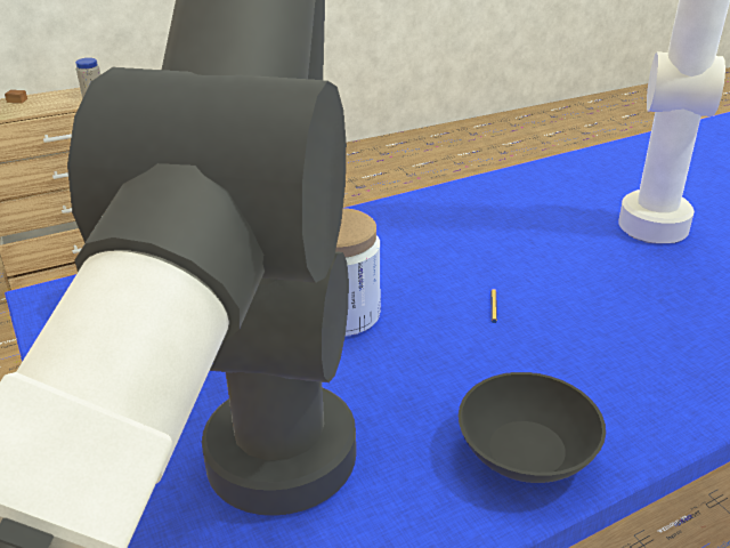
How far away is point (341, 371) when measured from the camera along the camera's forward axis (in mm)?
714

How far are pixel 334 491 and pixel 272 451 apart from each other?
0.059 m

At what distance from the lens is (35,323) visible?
2.570ft

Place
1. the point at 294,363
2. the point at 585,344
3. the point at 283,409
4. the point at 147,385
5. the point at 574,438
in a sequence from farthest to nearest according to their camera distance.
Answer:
the point at 585,344
the point at 574,438
the point at 283,409
the point at 294,363
the point at 147,385

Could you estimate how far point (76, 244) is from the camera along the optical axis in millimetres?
2294

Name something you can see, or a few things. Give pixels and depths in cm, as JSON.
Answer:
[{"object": "bowl", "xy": [532, 426], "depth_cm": 64.3}]

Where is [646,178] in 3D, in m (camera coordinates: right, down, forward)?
(0.328, -0.111, 0.885)

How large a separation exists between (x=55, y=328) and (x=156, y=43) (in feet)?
8.915

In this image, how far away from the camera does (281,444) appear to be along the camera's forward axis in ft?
1.866

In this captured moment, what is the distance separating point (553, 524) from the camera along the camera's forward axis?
1.849 feet

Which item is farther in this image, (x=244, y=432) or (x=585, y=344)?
(x=585, y=344)

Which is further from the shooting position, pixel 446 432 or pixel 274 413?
pixel 446 432

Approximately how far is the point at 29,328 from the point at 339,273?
397mm

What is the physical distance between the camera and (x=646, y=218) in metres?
0.883

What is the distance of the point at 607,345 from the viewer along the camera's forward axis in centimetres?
73.9

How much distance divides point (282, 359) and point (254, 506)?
133 mm

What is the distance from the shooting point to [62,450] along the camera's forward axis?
0.222 meters

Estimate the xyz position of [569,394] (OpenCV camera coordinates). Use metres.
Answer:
(0.171, 0.101, 0.639)
